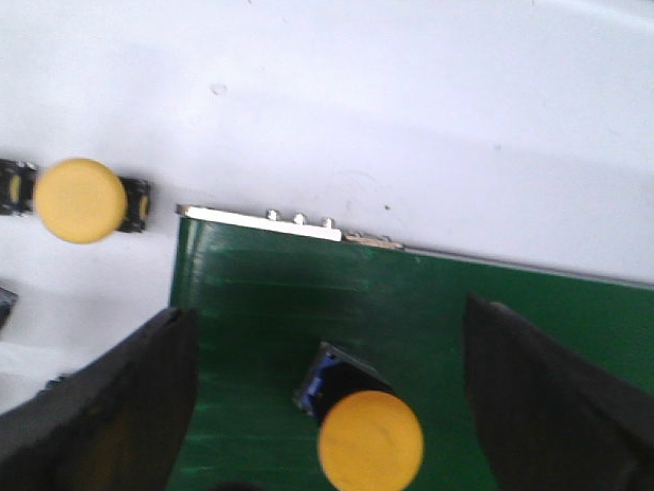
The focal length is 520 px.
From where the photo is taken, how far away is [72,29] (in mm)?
294

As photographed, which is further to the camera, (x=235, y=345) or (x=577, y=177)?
(x=577, y=177)

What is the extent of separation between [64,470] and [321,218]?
259mm

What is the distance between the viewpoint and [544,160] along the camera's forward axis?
0.338 meters

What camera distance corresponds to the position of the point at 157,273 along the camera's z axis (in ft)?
1.019

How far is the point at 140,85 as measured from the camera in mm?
301

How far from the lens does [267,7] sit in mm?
307

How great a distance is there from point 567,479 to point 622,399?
0.015m

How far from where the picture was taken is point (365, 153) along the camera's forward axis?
1.053ft

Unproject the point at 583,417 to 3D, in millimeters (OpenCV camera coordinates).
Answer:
(36, 24, 75)

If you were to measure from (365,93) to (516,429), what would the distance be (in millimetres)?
257

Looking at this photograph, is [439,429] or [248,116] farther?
[248,116]

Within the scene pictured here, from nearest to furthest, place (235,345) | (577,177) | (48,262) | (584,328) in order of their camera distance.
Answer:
(235,345)
(584,328)
(48,262)
(577,177)

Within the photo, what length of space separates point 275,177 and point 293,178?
0.43 inches

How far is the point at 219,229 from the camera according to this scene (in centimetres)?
24.7

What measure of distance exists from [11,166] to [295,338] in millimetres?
166

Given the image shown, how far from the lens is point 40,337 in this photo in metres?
0.305

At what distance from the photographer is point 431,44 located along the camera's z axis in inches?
12.72

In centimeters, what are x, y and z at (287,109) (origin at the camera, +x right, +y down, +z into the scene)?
(-2.4, -8.3, 31.3)

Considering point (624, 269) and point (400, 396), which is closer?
point (400, 396)

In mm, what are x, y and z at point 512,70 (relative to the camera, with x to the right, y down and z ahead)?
(120, -113, 332)

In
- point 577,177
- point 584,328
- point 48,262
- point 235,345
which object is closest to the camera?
point 235,345

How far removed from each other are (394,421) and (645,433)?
118 millimetres
